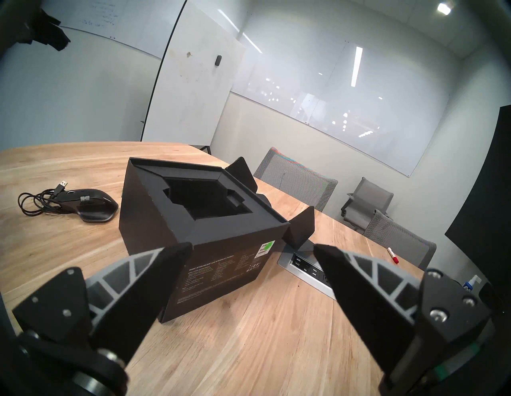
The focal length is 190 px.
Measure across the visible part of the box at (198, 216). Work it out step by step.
Real span ≈ 26.5 cm
Endpoints: (127, 249), (255, 191)
Apparent span = √((255 − 127)² + (249 − 191)²) = 141 px
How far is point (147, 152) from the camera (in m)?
0.765
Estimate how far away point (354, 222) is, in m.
2.046
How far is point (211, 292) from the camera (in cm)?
29.3
